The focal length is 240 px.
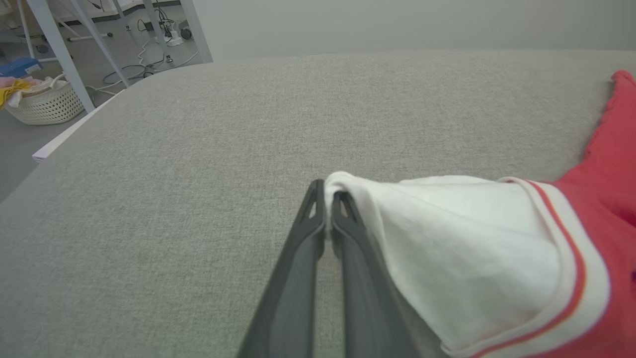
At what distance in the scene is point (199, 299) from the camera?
138 millimetres

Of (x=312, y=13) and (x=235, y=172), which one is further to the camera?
(x=312, y=13)

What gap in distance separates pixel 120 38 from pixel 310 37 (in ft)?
6.892

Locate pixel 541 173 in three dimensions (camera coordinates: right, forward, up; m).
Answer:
(0.168, 0.176, -0.002)

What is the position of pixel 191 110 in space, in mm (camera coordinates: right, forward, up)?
(-143, 272, 68)

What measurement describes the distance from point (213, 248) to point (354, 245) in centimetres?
11.9

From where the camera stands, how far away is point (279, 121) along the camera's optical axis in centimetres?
24.0

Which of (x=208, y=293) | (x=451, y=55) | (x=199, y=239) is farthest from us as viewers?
(x=451, y=55)

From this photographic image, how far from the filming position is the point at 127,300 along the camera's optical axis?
0.139 meters

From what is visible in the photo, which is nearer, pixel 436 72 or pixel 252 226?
pixel 252 226

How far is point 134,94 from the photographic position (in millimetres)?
336

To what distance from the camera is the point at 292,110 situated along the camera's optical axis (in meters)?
0.252

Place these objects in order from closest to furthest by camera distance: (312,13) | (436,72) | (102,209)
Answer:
(102,209) < (436,72) < (312,13)

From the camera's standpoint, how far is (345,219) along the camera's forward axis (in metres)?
0.081

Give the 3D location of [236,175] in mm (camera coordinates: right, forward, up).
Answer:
(-65, 196, -4)

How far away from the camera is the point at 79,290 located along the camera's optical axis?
0.144 m

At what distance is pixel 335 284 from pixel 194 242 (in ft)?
0.317

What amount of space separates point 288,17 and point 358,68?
348 millimetres

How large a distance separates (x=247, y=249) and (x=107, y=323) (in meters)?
0.088

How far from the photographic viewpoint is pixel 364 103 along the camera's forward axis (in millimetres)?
251

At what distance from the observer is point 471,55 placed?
1.109 feet

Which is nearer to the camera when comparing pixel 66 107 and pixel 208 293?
pixel 208 293
